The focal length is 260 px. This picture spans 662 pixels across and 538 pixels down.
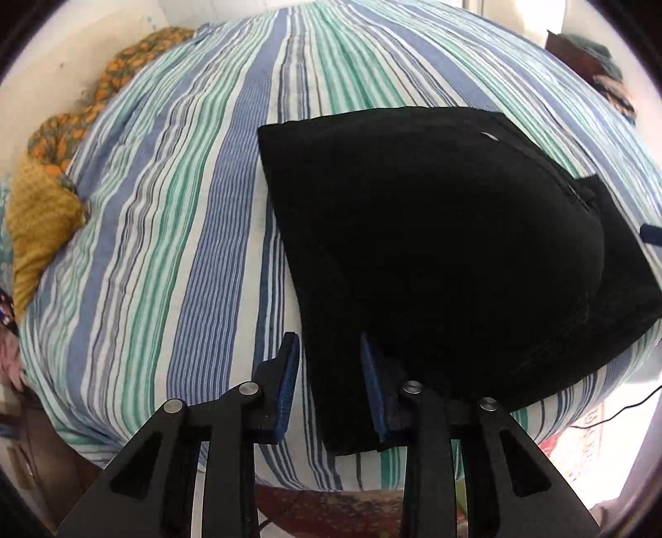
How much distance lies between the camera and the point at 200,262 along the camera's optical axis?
0.163 m

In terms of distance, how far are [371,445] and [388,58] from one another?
1.423 feet

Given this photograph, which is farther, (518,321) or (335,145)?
(335,145)

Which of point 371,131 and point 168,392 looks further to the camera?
point 371,131

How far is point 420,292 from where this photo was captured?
126 mm

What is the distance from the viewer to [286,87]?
10.10 inches

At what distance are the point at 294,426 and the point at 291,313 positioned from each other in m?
0.062

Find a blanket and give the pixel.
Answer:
(41, 215)

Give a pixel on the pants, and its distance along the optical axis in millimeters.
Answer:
[447, 248], 131 millimeters

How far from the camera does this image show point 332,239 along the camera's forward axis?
0.487 ft

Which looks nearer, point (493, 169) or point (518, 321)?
point (518, 321)

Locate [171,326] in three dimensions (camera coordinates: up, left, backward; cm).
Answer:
(-3.6, 10.5, -14.6)

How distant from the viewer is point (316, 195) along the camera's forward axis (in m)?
0.161

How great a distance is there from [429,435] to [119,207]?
0.341 metres

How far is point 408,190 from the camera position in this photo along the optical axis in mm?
150

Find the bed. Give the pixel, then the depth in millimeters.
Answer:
[166, 232], 183 millimeters

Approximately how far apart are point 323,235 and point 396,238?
0.141 feet

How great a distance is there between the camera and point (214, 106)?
26.2 cm

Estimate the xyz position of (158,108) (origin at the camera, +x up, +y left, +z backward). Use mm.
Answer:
(297, 305, -311)

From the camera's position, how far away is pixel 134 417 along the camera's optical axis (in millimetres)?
121
